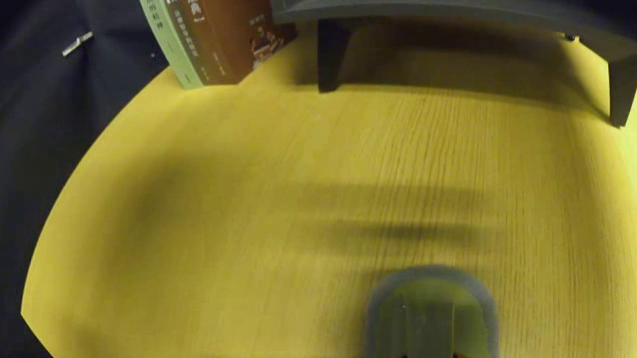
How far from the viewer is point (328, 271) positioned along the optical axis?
22.1 cm

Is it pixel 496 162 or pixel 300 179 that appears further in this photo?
pixel 300 179

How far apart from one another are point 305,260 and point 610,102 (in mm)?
341

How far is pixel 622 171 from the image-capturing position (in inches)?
7.73

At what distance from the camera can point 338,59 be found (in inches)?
13.25

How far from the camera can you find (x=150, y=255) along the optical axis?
288 mm

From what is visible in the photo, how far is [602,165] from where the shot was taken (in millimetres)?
207

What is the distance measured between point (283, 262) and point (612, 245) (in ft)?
0.824

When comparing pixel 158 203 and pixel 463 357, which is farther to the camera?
pixel 158 203

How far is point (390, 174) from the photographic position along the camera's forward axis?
0.850ft

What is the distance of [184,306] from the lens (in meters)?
0.241

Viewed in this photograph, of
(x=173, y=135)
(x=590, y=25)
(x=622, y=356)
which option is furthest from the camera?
(x=173, y=135)

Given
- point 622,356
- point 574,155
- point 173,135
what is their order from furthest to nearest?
point 173,135, point 574,155, point 622,356

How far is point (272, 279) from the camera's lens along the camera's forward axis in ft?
0.758

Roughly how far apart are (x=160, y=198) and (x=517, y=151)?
1.172 feet

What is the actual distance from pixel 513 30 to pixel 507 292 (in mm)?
437

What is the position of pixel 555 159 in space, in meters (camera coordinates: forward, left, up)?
(0.224, -0.196, 0.027)

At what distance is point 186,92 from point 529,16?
1.529 ft

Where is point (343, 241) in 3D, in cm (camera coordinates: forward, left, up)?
(23.2, -1.8, -5.2)

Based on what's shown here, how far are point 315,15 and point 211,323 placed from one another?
0.291 meters

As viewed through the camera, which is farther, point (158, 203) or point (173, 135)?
point (173, 135)

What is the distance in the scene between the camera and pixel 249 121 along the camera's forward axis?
363 millimetres

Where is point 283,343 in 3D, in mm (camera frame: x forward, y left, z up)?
(198, 32, -124)
